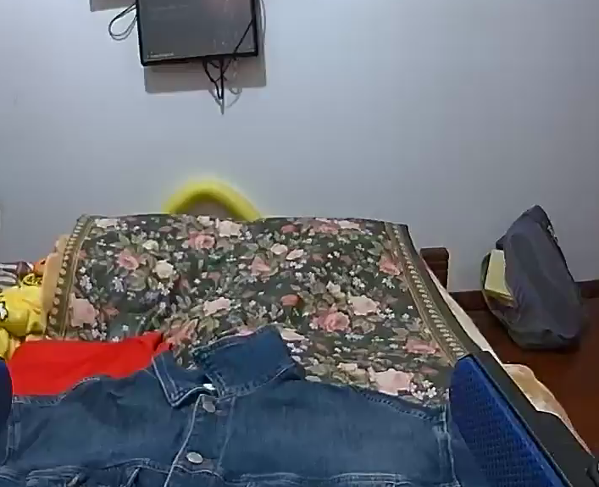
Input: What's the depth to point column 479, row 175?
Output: The depth at point column 479, row 175 is 1.83m.
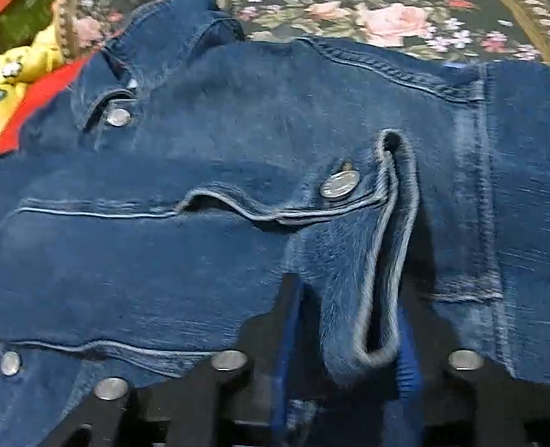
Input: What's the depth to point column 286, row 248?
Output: The depth at point column 286, row 248 is 0.16m.
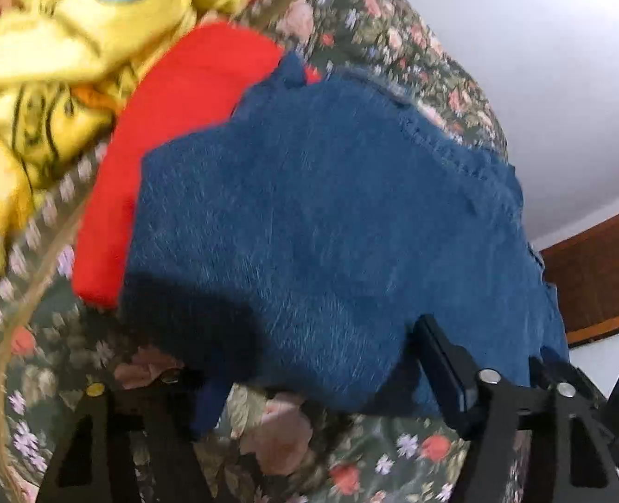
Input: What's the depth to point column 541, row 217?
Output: The depth at point column 541, row 217 is 1.60m.
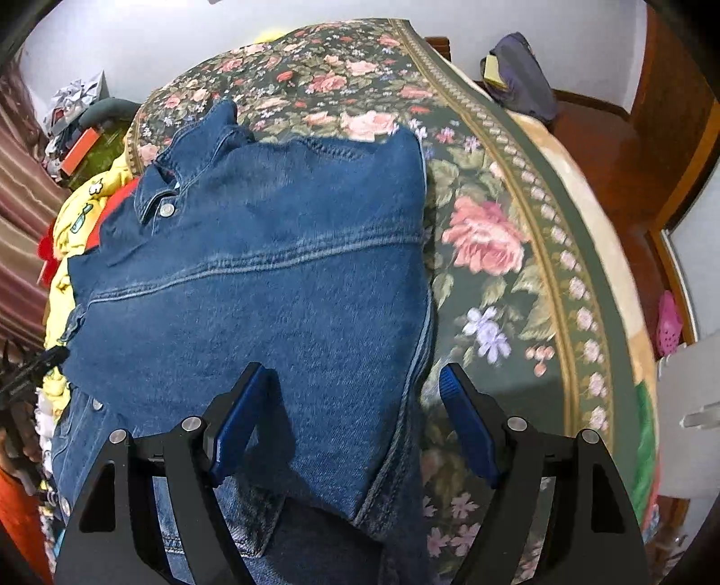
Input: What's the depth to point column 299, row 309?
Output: The depth at point column 299, row 309 is 0.13m.
